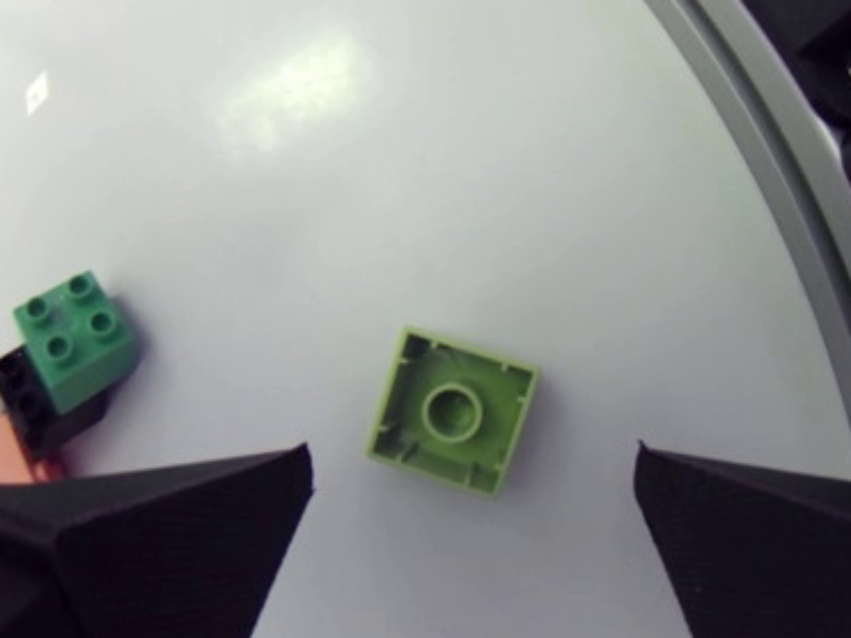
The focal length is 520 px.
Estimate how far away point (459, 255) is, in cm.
13.6
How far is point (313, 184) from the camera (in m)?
0.140
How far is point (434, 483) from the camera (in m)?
0.135
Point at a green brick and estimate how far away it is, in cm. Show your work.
Pixel: (459, 391)
Edge pixels: (432, 475), (472, 348)
Span in the image = sqrt((472 - 432)^2 + (475 - 348)^2) = 133 px
Actual span: about 3.0 cm
Depth = focal length * actual span / span in the image = 520 * 3.0 / 133 = 11.7 cm
